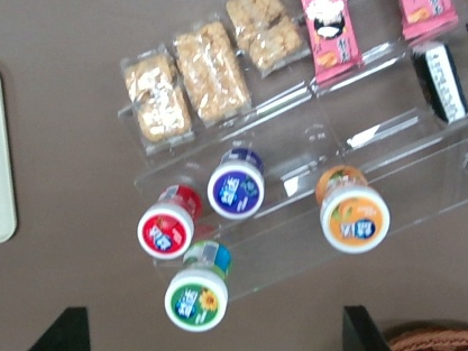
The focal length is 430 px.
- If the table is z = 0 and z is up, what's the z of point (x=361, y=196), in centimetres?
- 23.0 cm
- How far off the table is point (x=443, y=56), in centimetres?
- 14.3 cm
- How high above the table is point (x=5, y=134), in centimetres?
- 0.0 cm
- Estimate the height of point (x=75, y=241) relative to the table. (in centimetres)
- 0.0 cm
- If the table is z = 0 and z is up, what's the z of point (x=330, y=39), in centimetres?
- 6.4 cm
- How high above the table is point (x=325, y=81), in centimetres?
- 5.1 cm
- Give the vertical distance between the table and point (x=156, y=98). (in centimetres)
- 4.7 cm
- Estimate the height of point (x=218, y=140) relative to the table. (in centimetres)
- 1.7 cm
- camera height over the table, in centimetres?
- 56.7 cm
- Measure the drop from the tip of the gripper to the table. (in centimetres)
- 43.0 cm
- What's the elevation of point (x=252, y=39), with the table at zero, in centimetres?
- 3.9 cm
